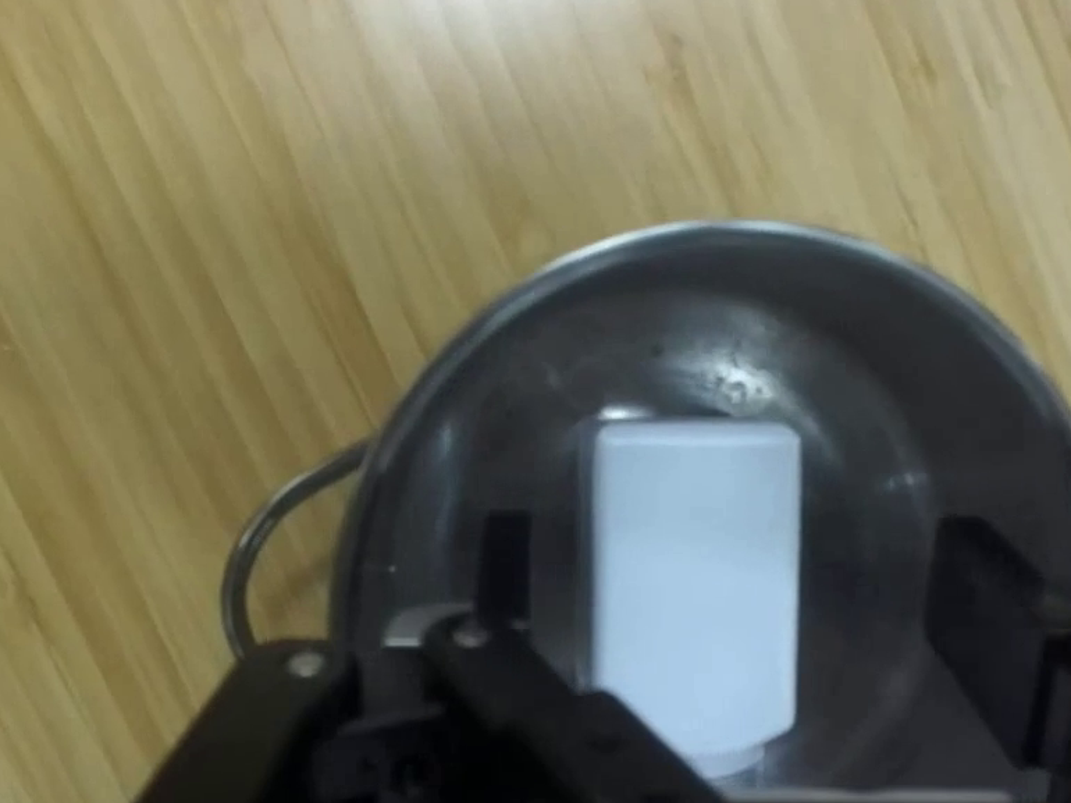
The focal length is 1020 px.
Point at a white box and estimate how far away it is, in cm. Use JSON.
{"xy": [694, 565], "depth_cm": 16.1}
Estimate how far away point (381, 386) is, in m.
0.20
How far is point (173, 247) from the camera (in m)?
0.20
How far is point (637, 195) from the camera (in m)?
0.20
